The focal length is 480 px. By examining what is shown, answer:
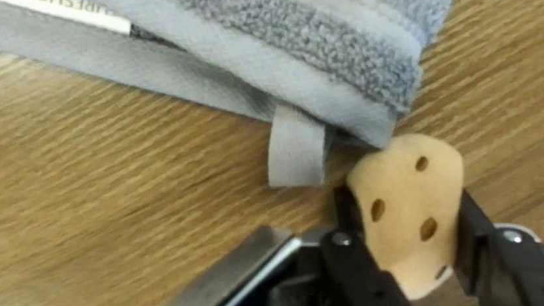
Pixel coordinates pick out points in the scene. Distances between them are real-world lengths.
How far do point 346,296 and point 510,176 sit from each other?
0.117 meters

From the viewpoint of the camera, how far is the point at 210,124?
175mm

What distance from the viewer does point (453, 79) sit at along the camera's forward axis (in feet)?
0.578

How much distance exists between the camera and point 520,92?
178 millimetres

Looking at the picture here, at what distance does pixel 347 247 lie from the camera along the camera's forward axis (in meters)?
0.119

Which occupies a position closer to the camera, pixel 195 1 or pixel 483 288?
pixel 483 288

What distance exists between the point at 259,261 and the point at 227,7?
7.7 cm

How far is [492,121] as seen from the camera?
0.588 ft

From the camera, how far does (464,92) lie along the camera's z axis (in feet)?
0.581

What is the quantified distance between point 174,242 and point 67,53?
73 millimetres

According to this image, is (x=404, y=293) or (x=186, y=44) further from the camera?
(x=186, y=44)

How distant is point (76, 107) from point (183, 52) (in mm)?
41

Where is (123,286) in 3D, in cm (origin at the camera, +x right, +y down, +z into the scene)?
(-5.4, 4.9, 18.1)

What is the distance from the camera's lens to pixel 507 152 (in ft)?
0.594

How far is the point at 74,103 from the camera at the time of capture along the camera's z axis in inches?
6.76

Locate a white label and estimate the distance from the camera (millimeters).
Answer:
(62, 1), 159 millimeters

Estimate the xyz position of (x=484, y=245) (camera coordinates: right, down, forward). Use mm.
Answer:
(57, 25, 123)

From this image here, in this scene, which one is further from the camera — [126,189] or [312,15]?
[126,189]
